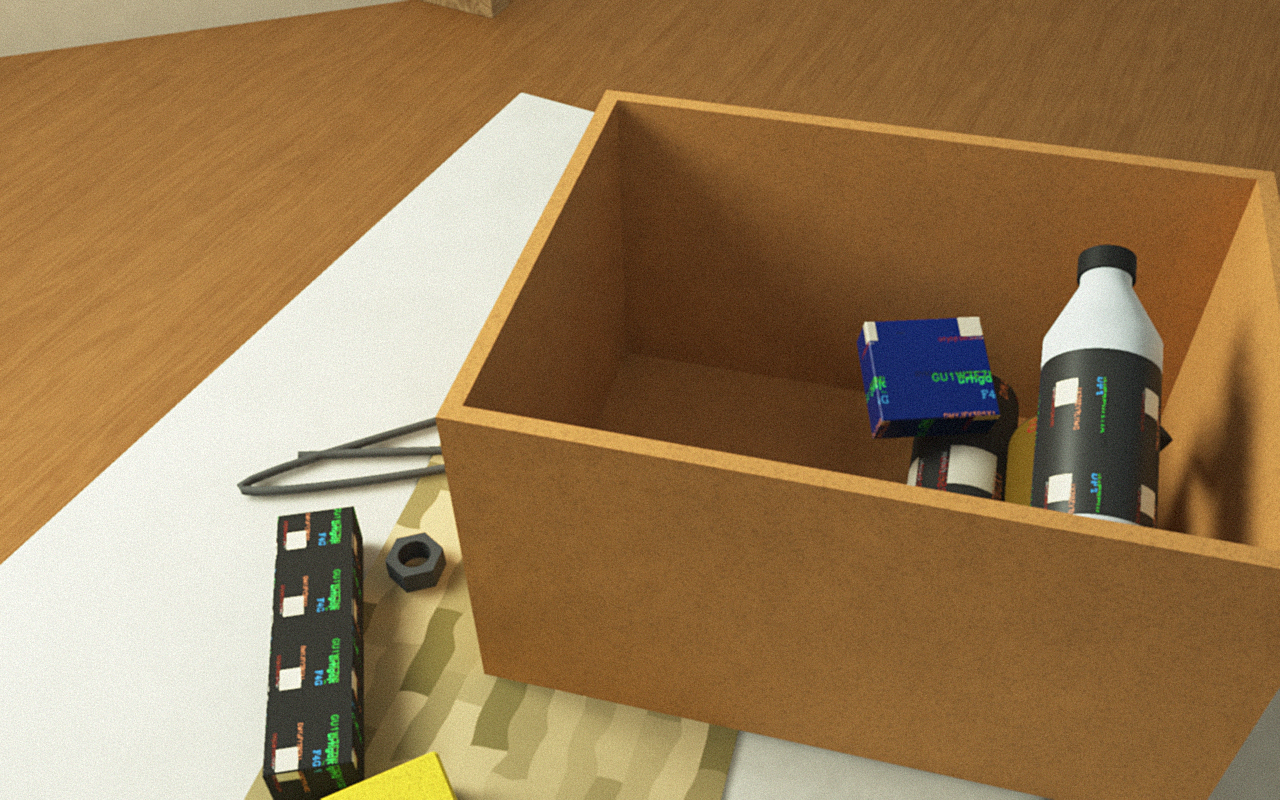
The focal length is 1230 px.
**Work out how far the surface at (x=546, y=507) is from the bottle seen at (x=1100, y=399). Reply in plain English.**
approx 0.276 meters

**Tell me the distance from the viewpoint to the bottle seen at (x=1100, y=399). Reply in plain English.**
I'd estimate 0.601 meters.

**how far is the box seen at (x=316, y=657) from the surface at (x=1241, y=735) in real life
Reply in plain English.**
Approximately 0.488 meters.

